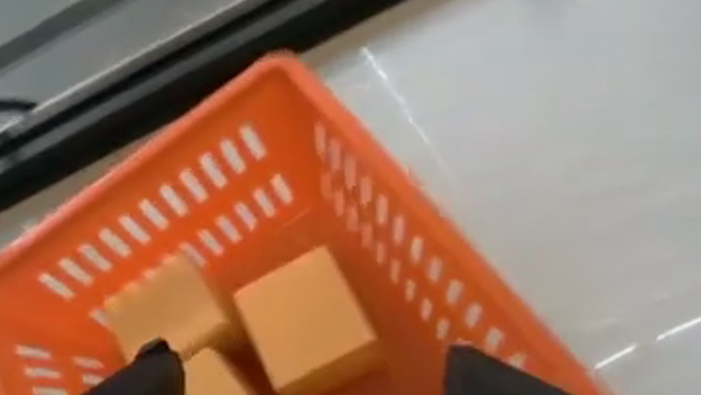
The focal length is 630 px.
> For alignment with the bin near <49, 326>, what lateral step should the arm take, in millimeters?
73 millimeters left
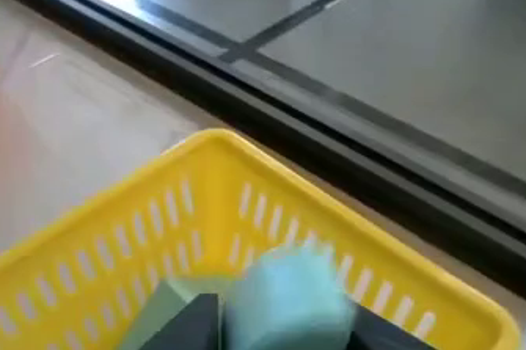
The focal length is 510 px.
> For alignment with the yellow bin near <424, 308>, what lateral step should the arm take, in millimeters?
43 millimeters right
